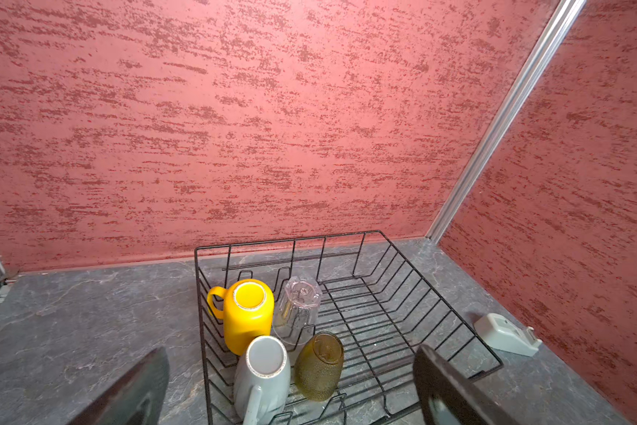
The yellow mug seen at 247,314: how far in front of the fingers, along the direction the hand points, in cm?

Estimated 20.4 centimetres.

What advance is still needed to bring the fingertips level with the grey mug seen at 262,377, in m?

The grey mug seen at 262,377 is 0.120 metres ahead.

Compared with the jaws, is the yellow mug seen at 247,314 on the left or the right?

Left, no doubt.

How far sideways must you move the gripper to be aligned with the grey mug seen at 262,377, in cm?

About 3.3 centimetres to the left.

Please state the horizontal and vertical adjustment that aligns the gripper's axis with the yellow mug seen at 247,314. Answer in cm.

It's 6.3 centimetres to the left and 19.5 centimetres down.

